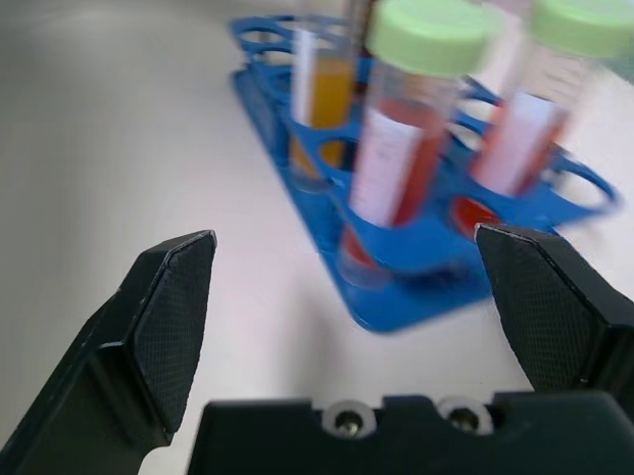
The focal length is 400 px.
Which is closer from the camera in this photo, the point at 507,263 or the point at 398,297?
the point at 507,263

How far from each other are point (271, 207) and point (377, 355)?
9.5 centimetres

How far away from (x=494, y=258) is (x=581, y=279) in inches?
1.05

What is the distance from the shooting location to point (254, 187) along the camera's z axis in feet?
0.733

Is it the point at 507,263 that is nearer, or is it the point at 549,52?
the point at 507,263

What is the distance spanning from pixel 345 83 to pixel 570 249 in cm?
14.0

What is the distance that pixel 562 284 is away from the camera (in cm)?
6.9

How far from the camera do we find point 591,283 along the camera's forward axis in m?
0.067

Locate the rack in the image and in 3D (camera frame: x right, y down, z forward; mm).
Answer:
[420,248], at (39, 4, 153)

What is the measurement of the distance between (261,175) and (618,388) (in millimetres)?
195

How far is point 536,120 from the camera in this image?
0.157m

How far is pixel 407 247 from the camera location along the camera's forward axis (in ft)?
0.501

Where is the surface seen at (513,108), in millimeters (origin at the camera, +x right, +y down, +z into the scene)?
(78, -52, 161)

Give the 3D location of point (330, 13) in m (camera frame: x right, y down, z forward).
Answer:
(0.005, -0.090, 0.162)

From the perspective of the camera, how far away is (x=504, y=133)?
16.8 cm

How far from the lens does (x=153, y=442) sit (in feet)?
0.227

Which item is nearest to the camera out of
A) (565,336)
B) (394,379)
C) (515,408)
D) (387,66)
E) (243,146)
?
(515,408)

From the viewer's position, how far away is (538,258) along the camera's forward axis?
2.98 inches
